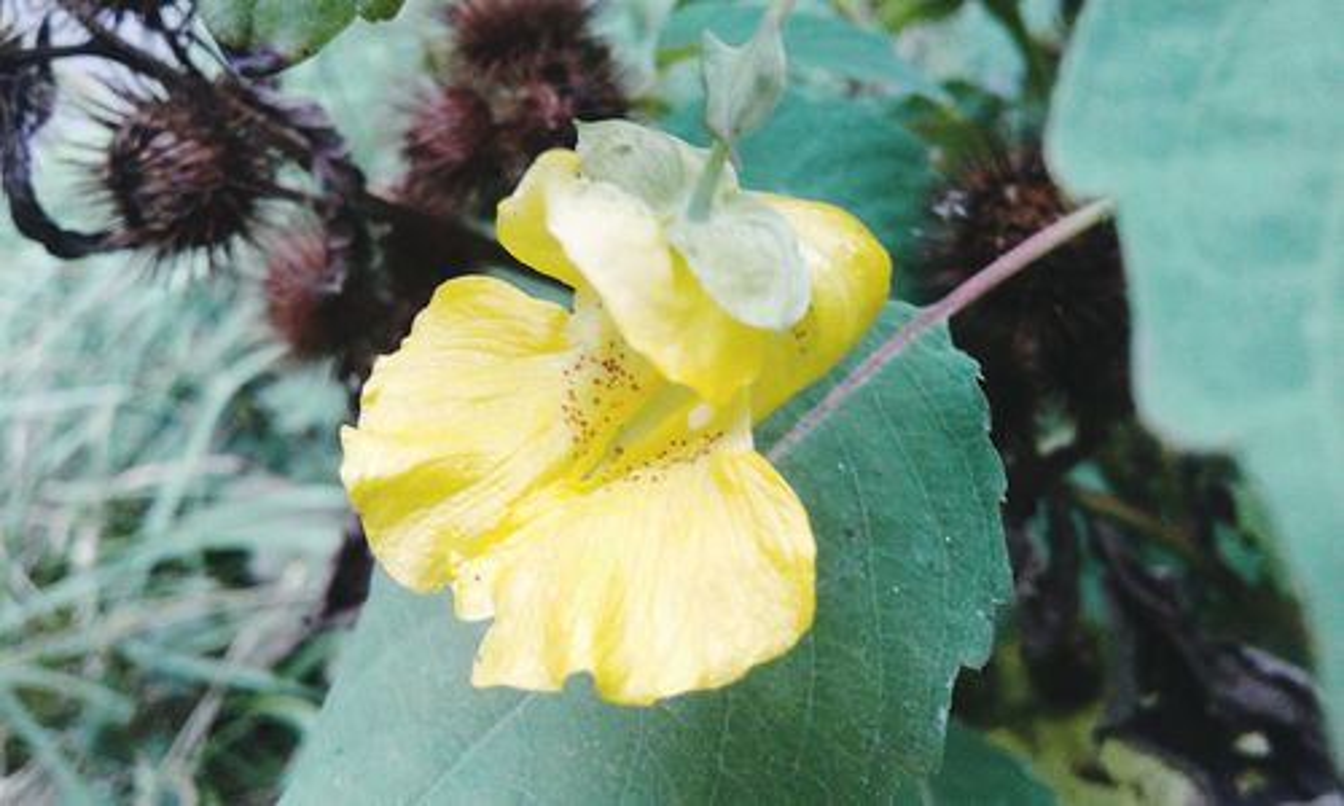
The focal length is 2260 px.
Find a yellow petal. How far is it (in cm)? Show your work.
Pixel: (649, 578)
Edges: (460, 613), (810, 530)
Apparent size = √((810 - 460)² + (613 - 530)²) = 360 px
True size ≈ 2.2 cm
Distance from the camera = focal length × true size / apparent size = 2260 × 2.2 / 360 = 13.8 cm
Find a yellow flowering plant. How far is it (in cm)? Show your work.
Pixel: (616, 423)
Edges: (504, 681), (729, 170)
Apparent size = √((729 - 504)² + (681 - 170)²) = 558 px
True size ≈ 3.5 cm
Distance from the camera = focal length × true size / apparent size = 2260 × 3.5 / 558 = 14.2 cm
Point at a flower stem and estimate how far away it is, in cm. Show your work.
Pixel: (947, 312)
Edges: (770, 450), (1108, 200)
Apparent size = √((1108 - 770)² + (450 - 200)²) = 420 px
True size ≈ 3.0 cm
Distance from the camera = focal length × true size / apparent size = 2260 × 3.0 / 420 = 16.1 cm
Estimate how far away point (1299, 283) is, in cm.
11.0
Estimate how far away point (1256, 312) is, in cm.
10.8
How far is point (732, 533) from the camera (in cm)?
13.6
